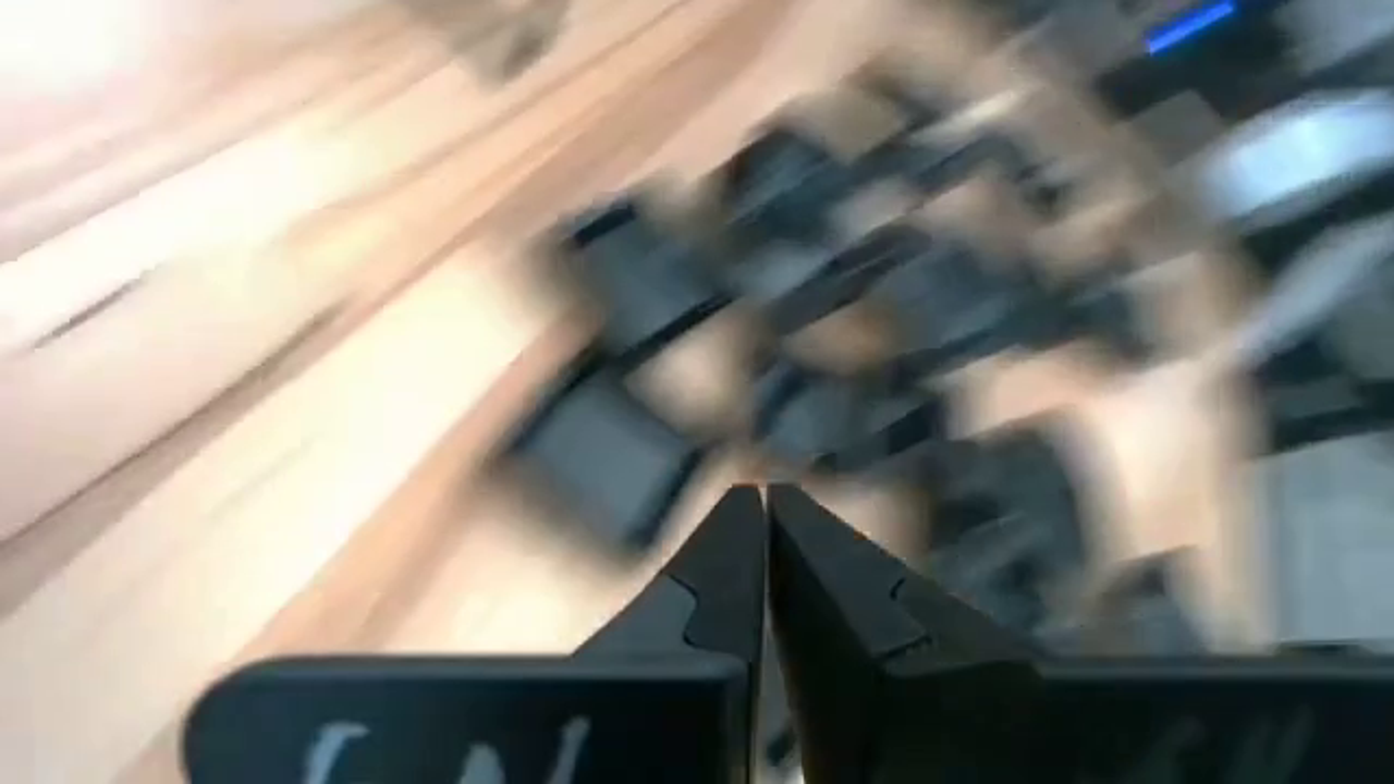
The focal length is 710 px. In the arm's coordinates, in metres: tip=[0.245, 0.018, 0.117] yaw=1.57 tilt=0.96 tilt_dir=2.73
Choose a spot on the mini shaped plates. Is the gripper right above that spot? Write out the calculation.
Mini shaped plates: at (621, 458)
Spot straight below the gripper: (524, 647)
Error right in the image ≈ 0.026 m
Error up in the image ≈ 0.066 m
Image right, in the arm's axes = (cos(yaw), sin(yaw)) = (cos(1.57), sin(1.57)) = (0.001, 1.000)
Image up, in the arm's axes = (-sin(yaw), cos(yaw)) = (-1.000, 0.001)
Move = error right × image right + error up × image up = 0.026 × (0.001, 1.000) + 0.066 × (-1.000, 0.001) = (-0.066, 0.026) m
New position = tip + move = (0.245, 0.018) + (-0.066, 0.026) = (0.179, 0.044) m
Length of the move = √((-0.066)² + 0.026²) = 0.071 m
Lined up (within 0.02 m)? 0.071 ≥ 0.02, so no
